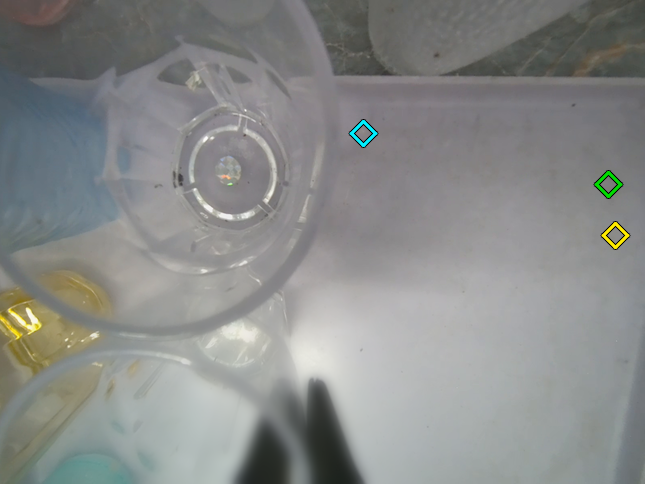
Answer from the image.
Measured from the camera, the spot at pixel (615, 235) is 16.6 cm away.
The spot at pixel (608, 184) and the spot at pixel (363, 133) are 13.5 cm apart.
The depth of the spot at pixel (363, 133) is 14.5 cm.
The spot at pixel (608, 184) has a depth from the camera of 16.2 cm.
